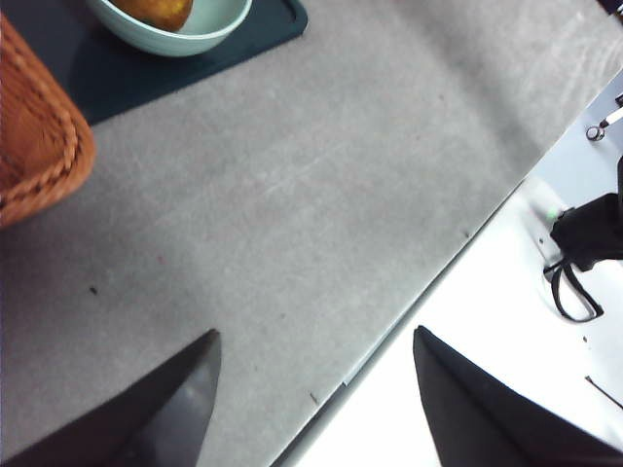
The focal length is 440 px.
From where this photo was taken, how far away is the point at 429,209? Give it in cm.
About 41.4 cm.
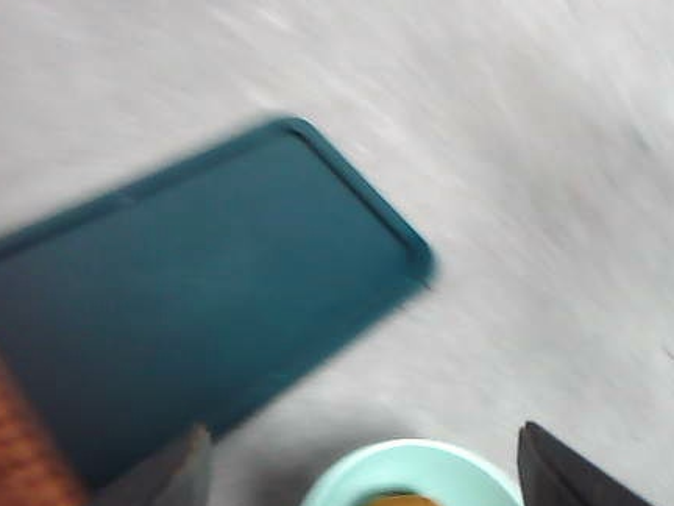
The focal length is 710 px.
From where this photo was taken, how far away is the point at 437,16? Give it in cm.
About 60.4 cm.
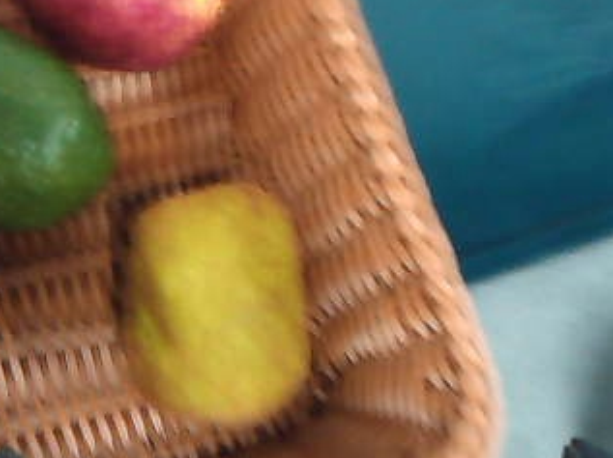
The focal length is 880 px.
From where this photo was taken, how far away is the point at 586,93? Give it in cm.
About 36.2 cm.
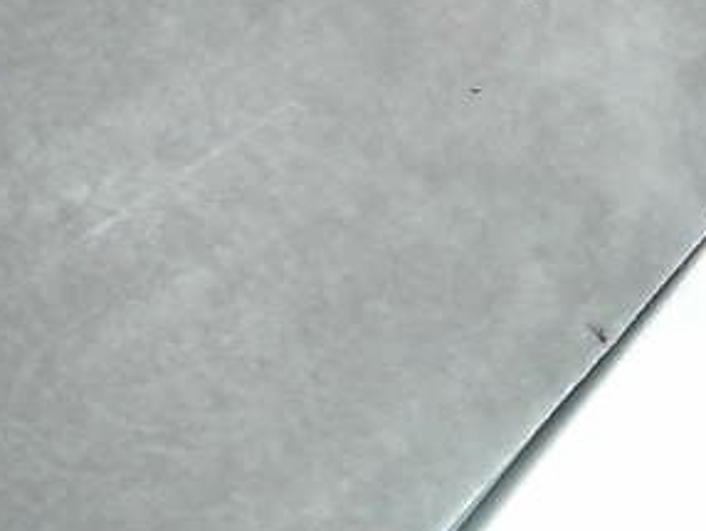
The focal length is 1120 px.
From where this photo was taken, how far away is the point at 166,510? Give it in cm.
About 31.6 cm.
